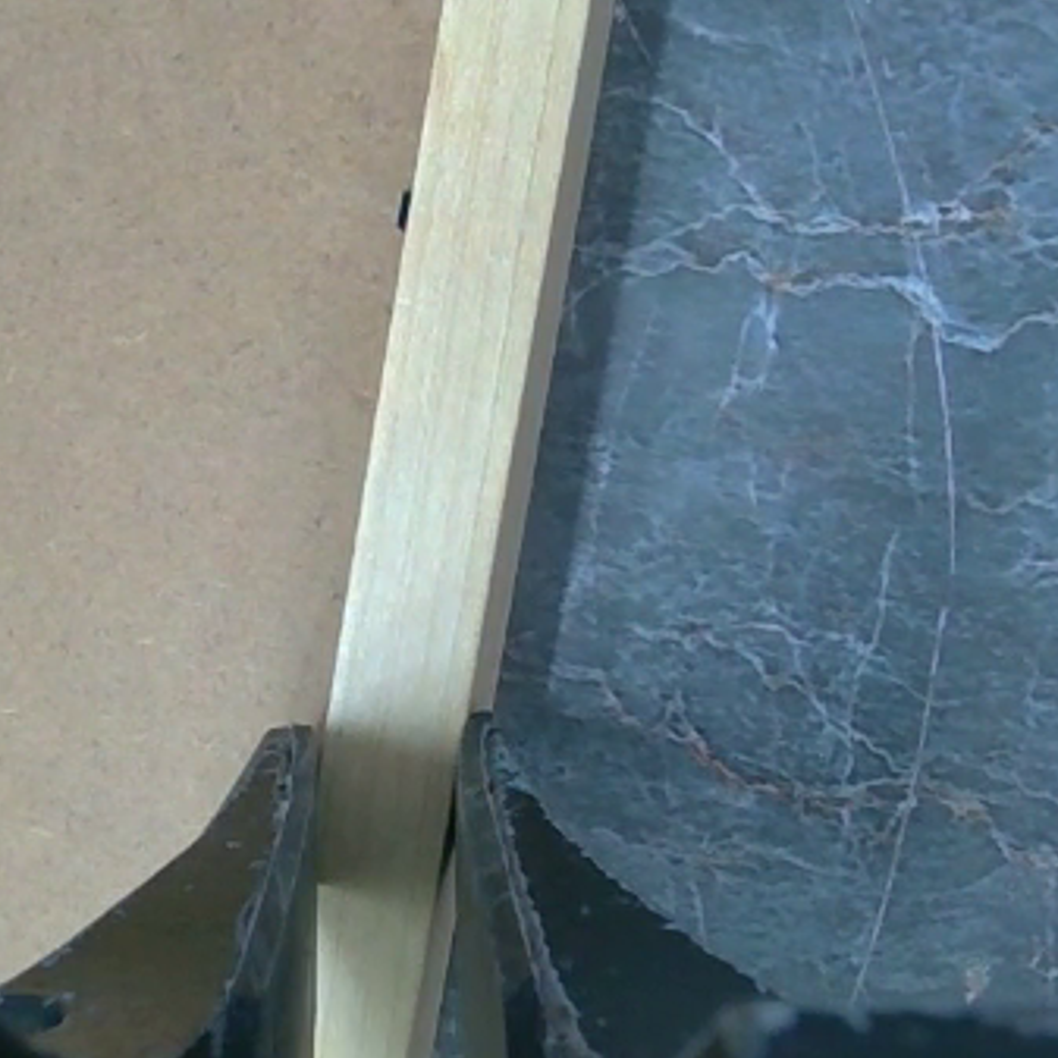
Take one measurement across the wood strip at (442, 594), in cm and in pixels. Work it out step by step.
Actual span ≈ 1.7 cm
Endpoints: (350, 579), (504, 605)
Span in the image = √((504 − 350)² + (605 − 579)²) = 156 px
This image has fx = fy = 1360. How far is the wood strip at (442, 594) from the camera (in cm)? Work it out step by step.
Depth = focal length × actual span / span in the image = 1360 × 1.7 / 156 = 14.8 cm
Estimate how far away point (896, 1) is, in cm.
14.1
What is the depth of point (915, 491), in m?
0.144
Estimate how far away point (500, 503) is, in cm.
14.1
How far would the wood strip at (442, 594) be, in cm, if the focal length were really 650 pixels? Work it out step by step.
Depth = focal length × actual span / span in the image = 650 × 1.7 / 156 = 7.1 cm
